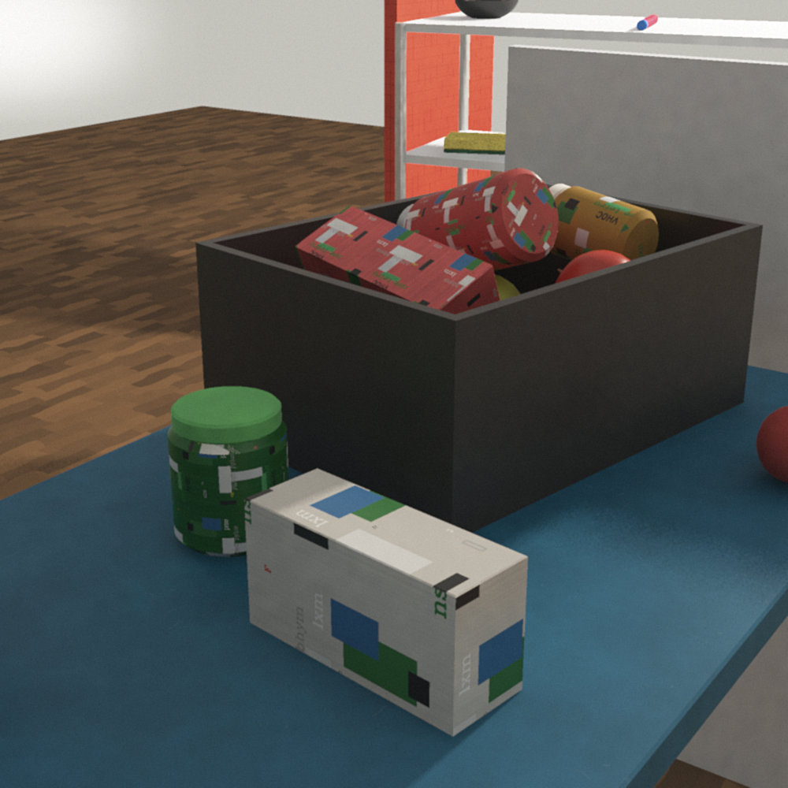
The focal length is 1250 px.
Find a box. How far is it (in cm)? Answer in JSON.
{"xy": [388, 596], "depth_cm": 70.5}
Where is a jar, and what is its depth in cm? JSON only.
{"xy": [490, 218], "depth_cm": 106.3}
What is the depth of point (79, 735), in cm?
69.9
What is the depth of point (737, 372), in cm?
115.0
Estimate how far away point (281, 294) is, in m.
0.985
